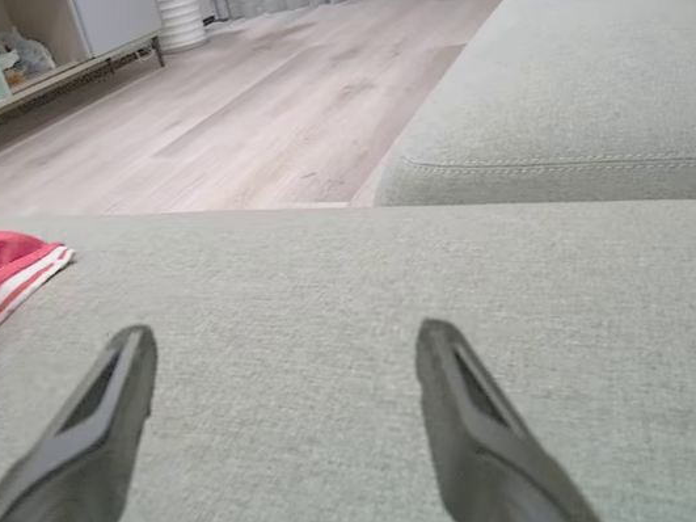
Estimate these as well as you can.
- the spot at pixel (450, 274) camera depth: 0.298 m
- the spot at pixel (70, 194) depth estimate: 1.654 m
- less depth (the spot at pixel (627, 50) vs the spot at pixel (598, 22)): the spot at pixel (627, 50)
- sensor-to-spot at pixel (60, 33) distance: 2.513 m
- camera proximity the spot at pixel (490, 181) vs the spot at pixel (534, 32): the spot at pixel (490, 181)
